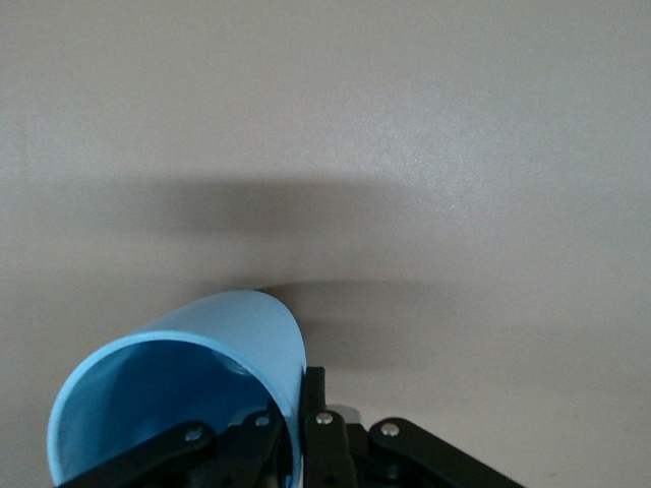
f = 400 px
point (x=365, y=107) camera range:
200 millimeters
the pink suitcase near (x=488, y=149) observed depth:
Not in the image
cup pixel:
(x=183, y=391)
